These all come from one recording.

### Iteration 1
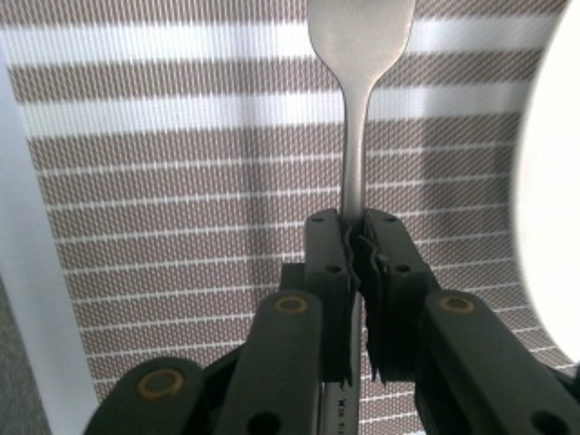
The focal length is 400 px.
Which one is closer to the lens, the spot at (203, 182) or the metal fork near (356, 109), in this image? the metal fork near (356, 109)
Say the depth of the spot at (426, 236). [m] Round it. roughly 0.16 meters

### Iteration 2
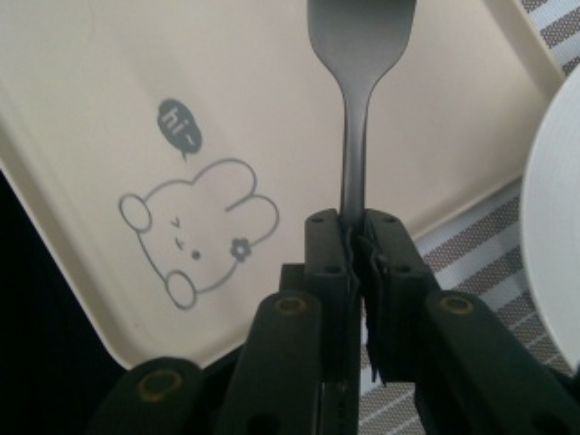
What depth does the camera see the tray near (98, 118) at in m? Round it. roughly 0.22 meters
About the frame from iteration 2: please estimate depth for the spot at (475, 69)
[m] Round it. roughly 0.20 meters
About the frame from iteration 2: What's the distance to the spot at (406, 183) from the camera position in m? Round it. roughly 0.20 meters
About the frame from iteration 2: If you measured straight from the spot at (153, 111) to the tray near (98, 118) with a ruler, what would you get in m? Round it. roughly 0.03 meters
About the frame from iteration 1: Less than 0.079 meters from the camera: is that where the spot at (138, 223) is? no
